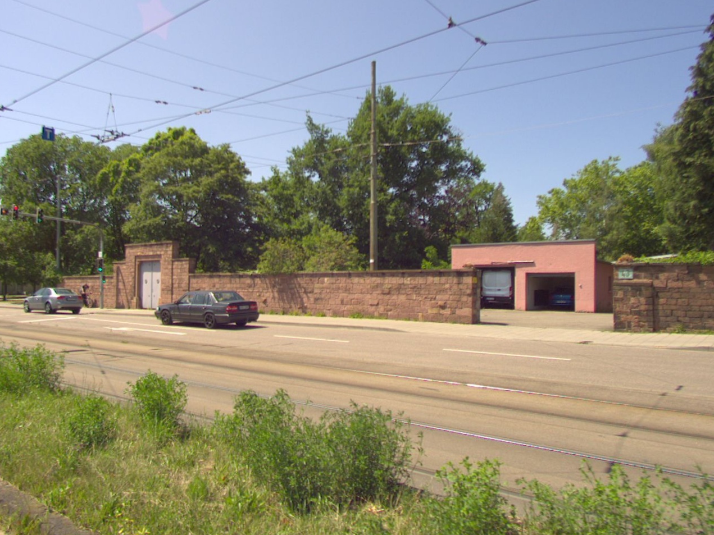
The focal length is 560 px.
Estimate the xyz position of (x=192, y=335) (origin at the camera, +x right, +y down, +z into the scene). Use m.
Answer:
(-5.64, 2.27, 18.62)

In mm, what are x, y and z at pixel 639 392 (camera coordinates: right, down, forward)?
(4125, 1801, 8821)

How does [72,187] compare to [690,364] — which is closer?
[690,364]

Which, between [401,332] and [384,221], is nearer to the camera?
[401,332]

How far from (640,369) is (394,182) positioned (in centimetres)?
3165

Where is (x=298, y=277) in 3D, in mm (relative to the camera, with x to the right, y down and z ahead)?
(-2673, 426, 25337)

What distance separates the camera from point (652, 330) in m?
17.7

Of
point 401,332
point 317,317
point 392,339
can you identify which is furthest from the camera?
point 317,317

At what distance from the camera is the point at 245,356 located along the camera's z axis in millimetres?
12491

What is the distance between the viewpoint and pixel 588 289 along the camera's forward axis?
33.5 meters

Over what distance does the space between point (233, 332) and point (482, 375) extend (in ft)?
37.5

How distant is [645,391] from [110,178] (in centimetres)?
4580

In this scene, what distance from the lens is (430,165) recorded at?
4312 cm

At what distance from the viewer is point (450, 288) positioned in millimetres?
21150

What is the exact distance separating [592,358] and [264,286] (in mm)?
16668

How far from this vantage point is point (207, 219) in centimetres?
3984

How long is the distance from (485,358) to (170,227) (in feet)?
93.3

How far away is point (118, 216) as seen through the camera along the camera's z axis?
155 feet

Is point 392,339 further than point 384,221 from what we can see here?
No

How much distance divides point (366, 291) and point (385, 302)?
0.99 metres

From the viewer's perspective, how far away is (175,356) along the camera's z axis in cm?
1245

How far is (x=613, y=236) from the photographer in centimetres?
8312

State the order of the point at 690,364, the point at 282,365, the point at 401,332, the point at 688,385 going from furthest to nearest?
the point at 401,332 → the point at 690,364 → the point at 282,365 → the point at 688,385
